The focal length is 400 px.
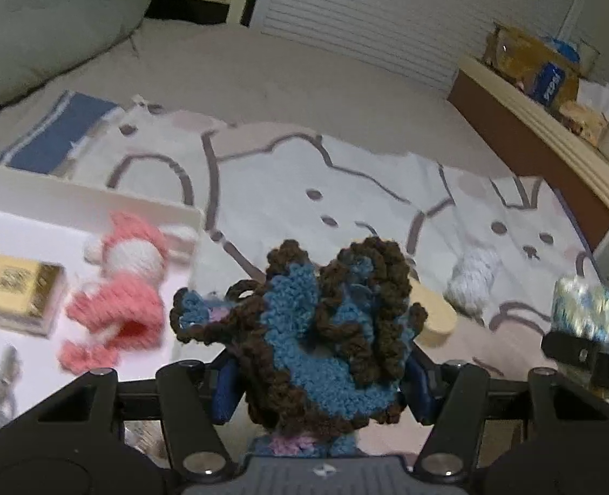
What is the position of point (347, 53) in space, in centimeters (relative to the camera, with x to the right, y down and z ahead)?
(11.7, -54.6, 104.5)

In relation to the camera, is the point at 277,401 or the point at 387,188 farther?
the point at 387,188

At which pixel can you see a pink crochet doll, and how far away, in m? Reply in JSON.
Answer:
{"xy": [119, 290], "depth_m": 0.238}

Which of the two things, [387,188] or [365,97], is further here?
[365,97]

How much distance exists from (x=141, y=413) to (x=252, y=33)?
1.052m

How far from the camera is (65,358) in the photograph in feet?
0.723

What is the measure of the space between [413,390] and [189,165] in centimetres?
39.3

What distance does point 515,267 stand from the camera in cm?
45.9

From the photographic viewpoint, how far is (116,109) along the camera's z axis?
45.5cm

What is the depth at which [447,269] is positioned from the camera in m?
0.425

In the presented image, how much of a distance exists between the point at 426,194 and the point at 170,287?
37.1cm

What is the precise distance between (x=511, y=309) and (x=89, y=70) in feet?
2.491

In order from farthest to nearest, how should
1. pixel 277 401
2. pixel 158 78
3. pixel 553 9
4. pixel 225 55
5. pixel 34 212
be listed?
pixel 553 9 → pixel 225 55 → pixel 158 78 → pixel 34 212 → pixel 277 401

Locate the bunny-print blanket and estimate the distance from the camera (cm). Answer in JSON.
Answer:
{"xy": [351, 193], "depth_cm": 48.1}

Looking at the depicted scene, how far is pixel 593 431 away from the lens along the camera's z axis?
0.187 ft

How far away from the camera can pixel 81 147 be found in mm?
393

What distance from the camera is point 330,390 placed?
0.110m

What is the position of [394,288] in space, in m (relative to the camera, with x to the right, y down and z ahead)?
(0.027, 0.013, 0.120)

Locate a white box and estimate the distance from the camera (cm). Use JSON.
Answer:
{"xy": [54, 193], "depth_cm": 30.2}

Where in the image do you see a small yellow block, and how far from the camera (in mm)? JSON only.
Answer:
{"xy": [11, 293], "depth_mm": 224}

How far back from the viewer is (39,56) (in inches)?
19.22
